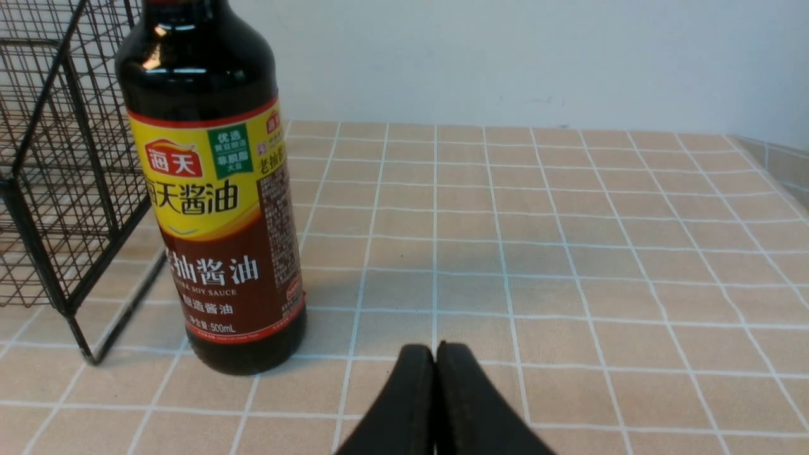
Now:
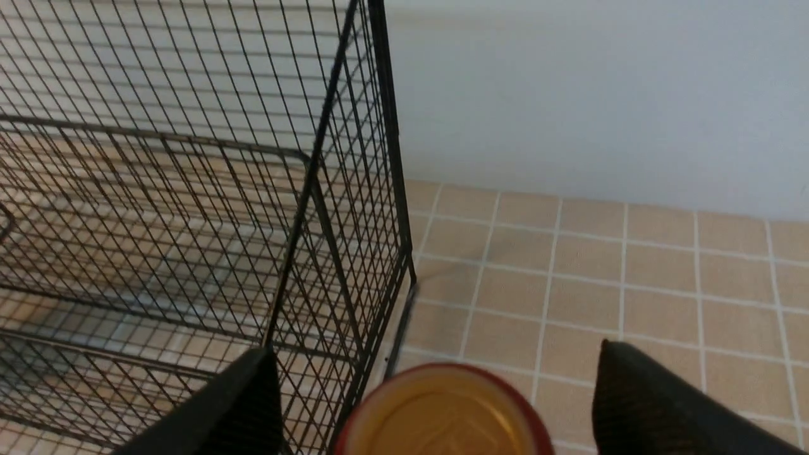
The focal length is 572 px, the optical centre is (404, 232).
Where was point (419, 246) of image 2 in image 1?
hidden
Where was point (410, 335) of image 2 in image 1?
hidden
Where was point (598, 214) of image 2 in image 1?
[362, 128]
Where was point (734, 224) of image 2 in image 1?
[460, 128]
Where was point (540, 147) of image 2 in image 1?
[308, 73]
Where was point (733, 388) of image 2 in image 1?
[456, 203]
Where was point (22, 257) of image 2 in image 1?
out of view
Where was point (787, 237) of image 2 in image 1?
[496, 132]
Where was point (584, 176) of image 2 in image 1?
[347, 99]
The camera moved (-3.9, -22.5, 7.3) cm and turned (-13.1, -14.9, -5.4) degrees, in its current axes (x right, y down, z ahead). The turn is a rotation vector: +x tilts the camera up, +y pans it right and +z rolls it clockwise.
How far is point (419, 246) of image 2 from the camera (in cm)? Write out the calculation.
In image 1: hidden, so can't triangulate
Estimated depth: about 46.8 cm
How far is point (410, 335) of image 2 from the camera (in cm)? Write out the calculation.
In image 1: hidden, so can't triangulate
Estimated depth: about 41.4 cm
